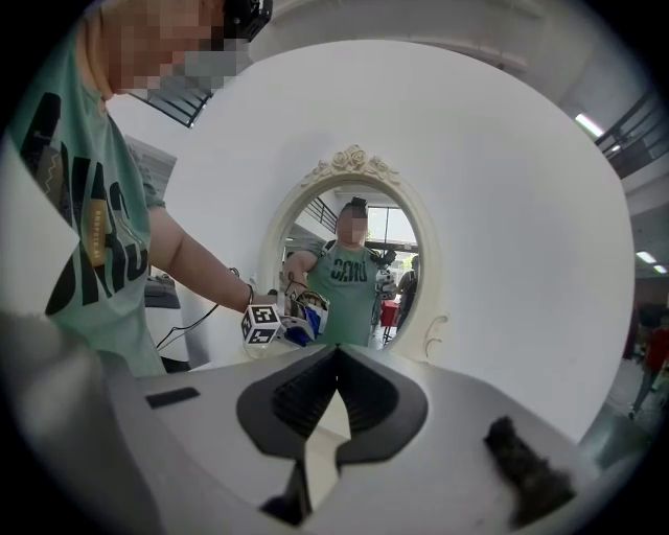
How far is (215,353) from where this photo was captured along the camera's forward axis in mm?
626

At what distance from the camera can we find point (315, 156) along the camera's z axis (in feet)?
1.514

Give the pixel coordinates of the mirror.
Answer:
[361, 266]

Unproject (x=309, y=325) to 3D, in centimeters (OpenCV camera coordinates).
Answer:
(-7.0, 15.6, 40.1)

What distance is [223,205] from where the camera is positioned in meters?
0.631

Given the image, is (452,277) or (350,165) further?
(350,165)

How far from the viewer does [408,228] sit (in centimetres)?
40.5

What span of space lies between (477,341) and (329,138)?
73.2 cm

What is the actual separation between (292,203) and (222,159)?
69.5 cm

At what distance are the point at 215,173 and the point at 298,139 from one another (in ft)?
1.903

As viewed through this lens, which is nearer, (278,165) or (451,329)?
(451,329)

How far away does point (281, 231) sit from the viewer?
1.656 feet

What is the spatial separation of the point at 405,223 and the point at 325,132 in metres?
0.421

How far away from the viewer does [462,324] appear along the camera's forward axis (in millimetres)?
307

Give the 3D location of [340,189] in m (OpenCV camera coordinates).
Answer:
(0.012, -0.244, 0.470)

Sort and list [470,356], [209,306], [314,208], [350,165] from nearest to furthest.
[470,356] < [350,165] < [314,208] < [209,306]

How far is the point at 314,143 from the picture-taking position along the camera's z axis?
1.535 feet

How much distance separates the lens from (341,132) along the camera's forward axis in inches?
17.01
